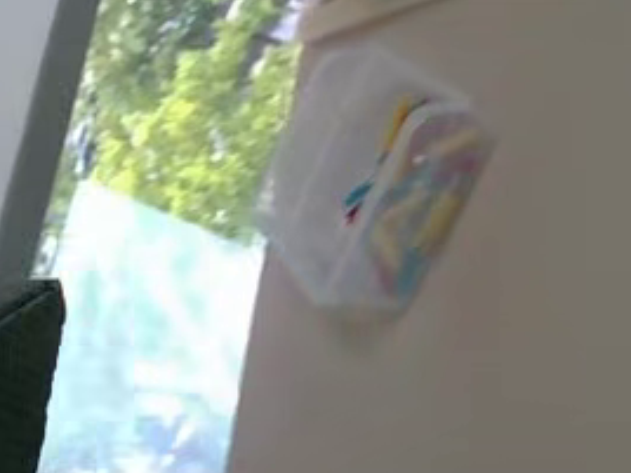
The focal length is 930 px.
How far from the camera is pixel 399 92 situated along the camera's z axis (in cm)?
40.7

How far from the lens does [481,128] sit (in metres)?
0.365

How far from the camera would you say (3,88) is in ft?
2.052

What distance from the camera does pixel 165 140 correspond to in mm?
756

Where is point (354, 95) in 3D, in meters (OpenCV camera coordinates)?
(0.017, -0.066, 0.436)

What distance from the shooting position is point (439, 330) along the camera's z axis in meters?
0.366

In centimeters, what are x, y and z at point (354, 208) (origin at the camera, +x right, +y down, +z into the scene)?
(1.6, -1.2, 39.6)

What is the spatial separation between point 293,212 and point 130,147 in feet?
1.061

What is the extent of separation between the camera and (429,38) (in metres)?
0.418

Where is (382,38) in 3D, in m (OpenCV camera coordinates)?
(0.032, -0.096, 0.448)

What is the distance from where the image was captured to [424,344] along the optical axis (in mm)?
370

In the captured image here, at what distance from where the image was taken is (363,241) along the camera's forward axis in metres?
0.384

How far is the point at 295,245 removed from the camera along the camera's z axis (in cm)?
44.4
